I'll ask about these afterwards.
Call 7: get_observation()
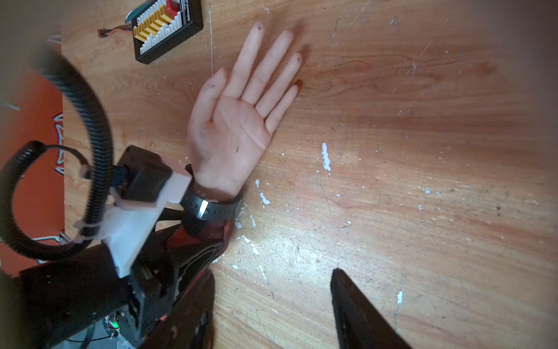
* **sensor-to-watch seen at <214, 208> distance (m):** 0.226
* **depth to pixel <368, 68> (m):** 0.186
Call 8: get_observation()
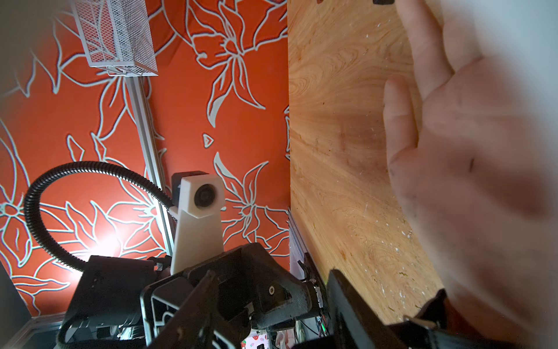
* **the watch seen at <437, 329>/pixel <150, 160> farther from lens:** pixel <150, 160>
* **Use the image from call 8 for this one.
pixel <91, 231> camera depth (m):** 0.646
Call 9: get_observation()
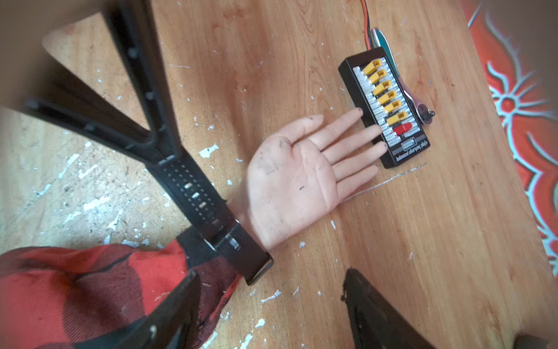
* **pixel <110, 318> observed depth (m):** 0.107
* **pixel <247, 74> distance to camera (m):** 0.231
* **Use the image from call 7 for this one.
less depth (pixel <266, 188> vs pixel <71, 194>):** pixel <266, 188>
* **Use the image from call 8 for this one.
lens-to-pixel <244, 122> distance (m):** 0.618
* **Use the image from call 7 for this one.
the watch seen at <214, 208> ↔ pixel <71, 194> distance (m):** 0.568
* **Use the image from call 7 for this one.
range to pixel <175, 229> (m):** 0.230
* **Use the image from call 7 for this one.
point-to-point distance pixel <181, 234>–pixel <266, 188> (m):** 0.109
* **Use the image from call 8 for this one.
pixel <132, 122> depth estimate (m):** 0.570
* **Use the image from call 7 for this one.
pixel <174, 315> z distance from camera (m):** 0.068
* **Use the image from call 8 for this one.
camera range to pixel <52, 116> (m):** 0.540
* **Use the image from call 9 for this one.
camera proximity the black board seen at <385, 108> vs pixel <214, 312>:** pixel <214, 312>
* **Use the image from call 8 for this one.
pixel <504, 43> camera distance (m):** 0.077
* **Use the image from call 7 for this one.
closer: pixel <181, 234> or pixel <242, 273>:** pixel <181, 234>
